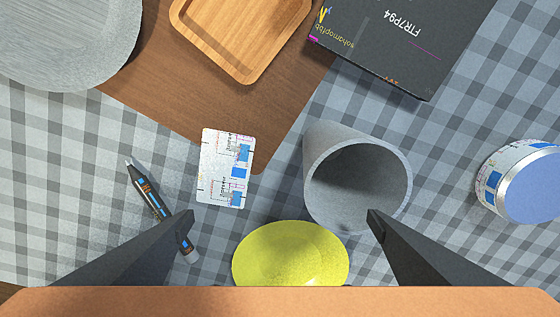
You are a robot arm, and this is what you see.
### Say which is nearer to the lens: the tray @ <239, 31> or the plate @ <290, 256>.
The tray is nearer.

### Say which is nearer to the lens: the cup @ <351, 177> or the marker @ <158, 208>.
The cup is nearer.

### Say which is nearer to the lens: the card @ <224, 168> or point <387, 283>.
The card @ <224, 168> is nearer.

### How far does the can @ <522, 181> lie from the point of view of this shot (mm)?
I'd estimate 222 mm.

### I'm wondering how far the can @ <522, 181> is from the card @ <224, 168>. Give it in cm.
~28.9 cm

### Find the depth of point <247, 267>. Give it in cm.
28.5 cm, roughly.

